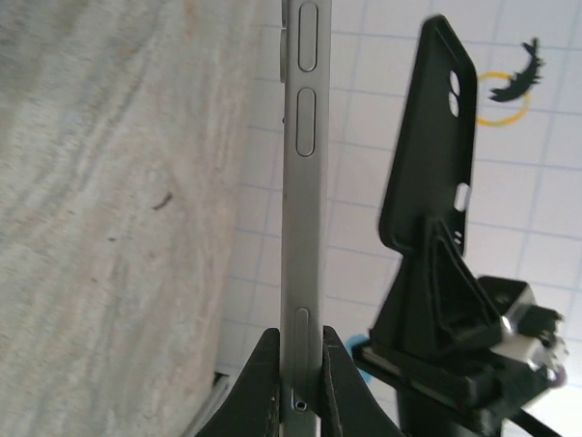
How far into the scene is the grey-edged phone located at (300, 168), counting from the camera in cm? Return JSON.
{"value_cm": 7.3}

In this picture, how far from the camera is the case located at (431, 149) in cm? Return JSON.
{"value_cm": 23.3}

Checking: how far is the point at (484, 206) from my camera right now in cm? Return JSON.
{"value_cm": 48.6}

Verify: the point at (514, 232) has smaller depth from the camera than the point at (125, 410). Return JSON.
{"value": false}

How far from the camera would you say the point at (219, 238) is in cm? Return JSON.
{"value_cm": 42.2}

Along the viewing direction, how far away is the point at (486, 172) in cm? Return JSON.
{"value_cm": 48.1}

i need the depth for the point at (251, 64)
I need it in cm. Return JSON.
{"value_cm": 42.5}

